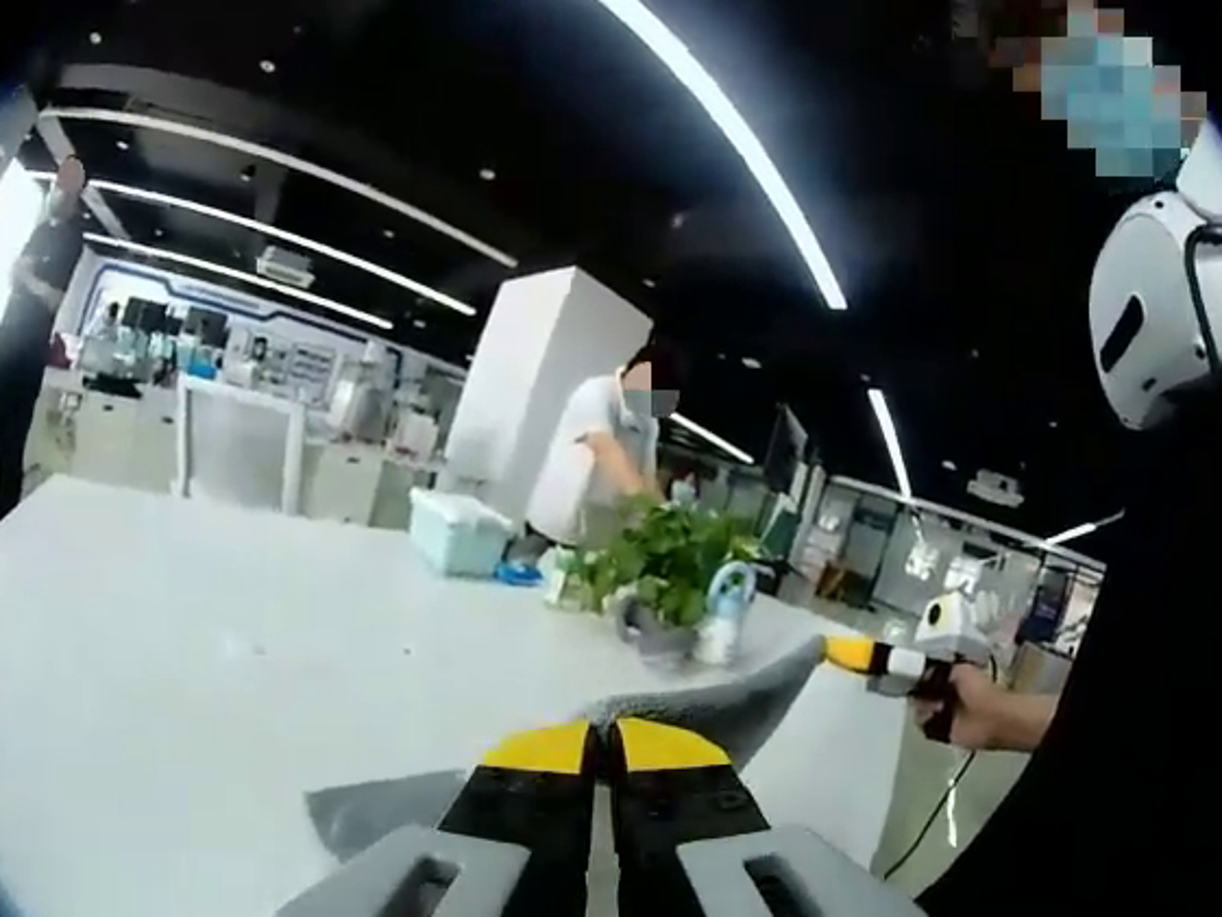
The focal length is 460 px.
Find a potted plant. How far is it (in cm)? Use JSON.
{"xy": [652, 573], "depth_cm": 87.5}
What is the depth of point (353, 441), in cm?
273.2
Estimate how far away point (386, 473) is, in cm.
264.4
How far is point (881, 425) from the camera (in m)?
4.410
